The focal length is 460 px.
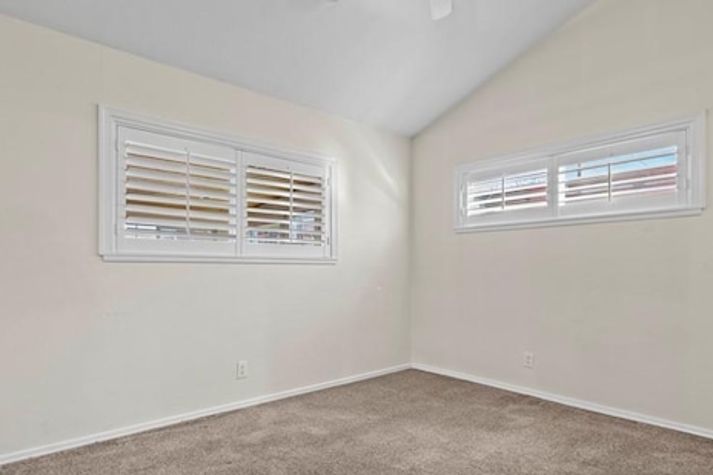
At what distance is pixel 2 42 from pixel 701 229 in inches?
163

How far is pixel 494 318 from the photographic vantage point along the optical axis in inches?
154

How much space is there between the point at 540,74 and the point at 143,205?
3109mm

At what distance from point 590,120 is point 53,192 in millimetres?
3563

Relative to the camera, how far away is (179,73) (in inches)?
123

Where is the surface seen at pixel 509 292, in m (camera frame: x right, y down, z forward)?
(1.27, 0.47, 3.81)

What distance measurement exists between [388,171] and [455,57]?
1.20 metres

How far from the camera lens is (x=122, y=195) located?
112 inches

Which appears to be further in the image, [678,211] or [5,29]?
[678,211]

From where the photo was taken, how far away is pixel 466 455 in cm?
245

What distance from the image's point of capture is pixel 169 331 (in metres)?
2.99

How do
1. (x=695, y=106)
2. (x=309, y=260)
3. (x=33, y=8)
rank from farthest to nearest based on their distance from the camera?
(x=309, y=260) → (x=695, y=106) → (x=33, y=8)

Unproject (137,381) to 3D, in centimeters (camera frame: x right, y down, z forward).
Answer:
(-138, 92, 283)

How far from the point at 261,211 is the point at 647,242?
2.71 metres

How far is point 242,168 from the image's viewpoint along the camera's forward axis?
340cm

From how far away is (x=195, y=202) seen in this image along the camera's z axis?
10.3 ft

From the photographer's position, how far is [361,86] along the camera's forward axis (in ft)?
12.2

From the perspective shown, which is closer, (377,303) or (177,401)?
(177,401)

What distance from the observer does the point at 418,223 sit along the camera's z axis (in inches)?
180

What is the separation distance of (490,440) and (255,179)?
241cm

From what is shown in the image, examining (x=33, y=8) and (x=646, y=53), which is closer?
(x=33, y=8)

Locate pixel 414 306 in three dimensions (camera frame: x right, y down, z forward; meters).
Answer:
(0.58, 0.70, 4.58)

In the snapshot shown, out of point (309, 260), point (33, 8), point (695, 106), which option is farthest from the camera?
point (309, 260)
